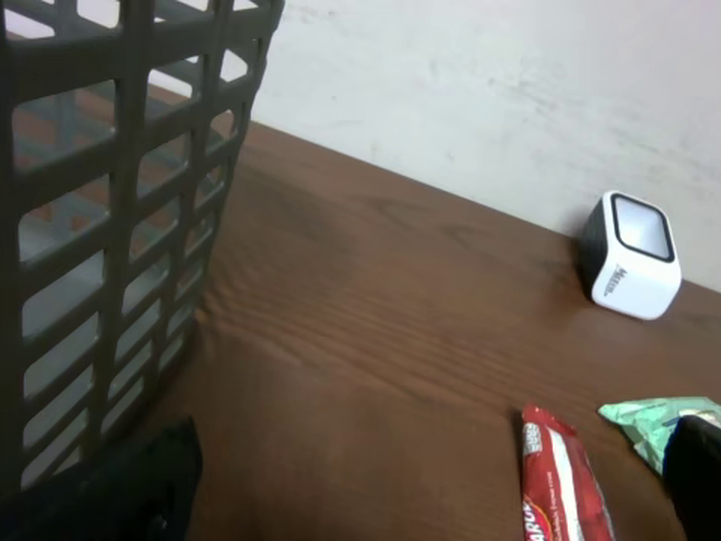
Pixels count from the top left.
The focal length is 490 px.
The pale green packet, left of the hand or right of it?
Answer:
Right
Camera distance of the pale green packet? Roughly is fine.
Answer:
36 cm
